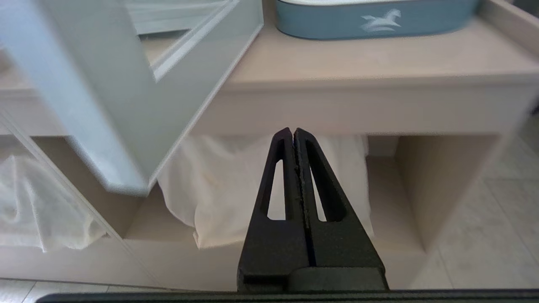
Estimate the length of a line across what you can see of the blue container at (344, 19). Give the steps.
Actual size ≈ 30.6 cm
Opposite edges: (277, 19), (469, 19)
Size in pixels = 469 − 277 = 192 px
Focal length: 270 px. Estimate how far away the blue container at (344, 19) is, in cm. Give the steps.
Distance = focal length × actual size / size in pixels = 270 × 30.6 / 192 = 43.0 cm
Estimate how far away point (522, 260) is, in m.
1.01
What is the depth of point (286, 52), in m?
0.43
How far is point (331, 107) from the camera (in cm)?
39.2
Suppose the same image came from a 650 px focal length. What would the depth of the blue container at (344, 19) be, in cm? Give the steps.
Distance = focal length × actual size / size in pixels = 650 × 30.6 / 192 = 103.6 cm
